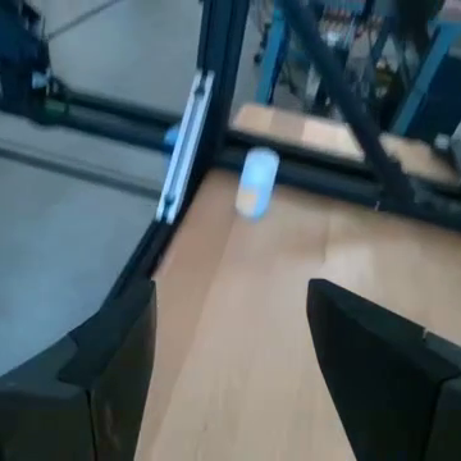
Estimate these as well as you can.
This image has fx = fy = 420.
How far ahead of the fingertips, along the gripper's axis, is the bottle?
A: 63.1 cm B: 92.0 cm C: 43.2 cm D: 29.6 cm
Answer:
D: 29.6 cm
Find the left/right offset of the bottle relative to the tips of the gripper.
A: 4.4 cm to the left B: 4.4 cm to the right
Answer:
B: 4.4 cm to the right
